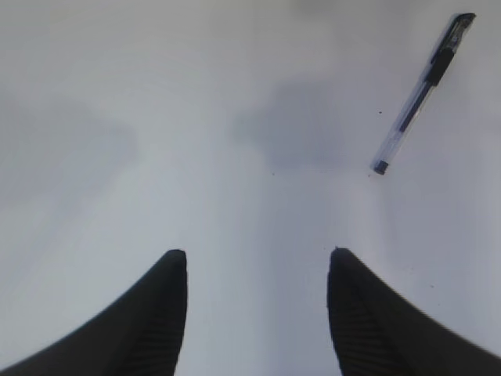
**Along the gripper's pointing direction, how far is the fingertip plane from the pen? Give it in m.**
approx. 0.221 metres

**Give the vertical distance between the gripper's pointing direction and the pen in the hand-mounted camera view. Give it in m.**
up 0.054 metres

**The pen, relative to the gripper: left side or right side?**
right

